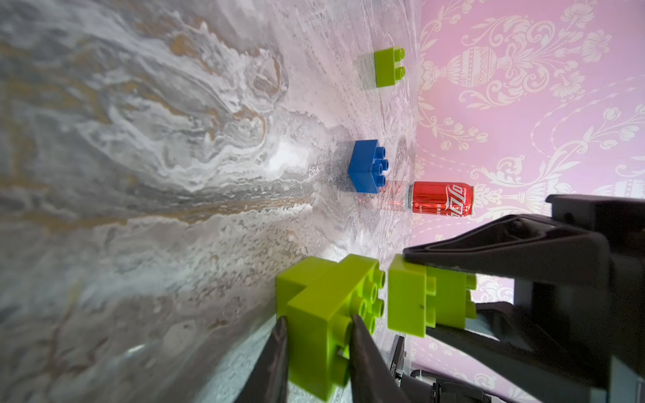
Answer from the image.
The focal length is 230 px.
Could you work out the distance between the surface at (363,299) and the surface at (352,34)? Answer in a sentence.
Measured point to point, the surface at (363,299) and the surface at (352,34) are 7.1 inches apart.
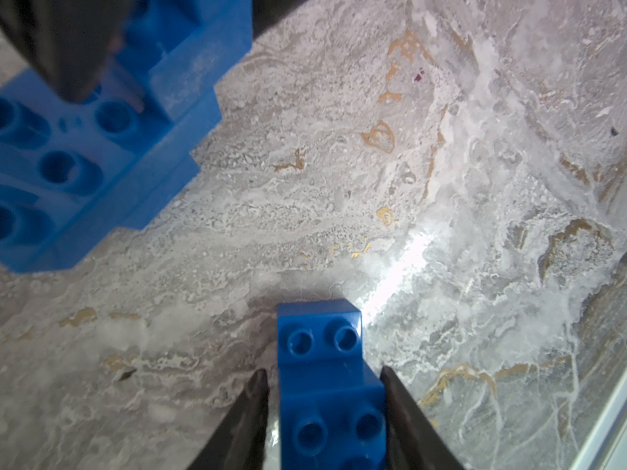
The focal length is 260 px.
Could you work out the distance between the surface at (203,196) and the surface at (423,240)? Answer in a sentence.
Measured point to point, the surface at (203,196) and the surface at (423,240) are 4.0 inches apart.
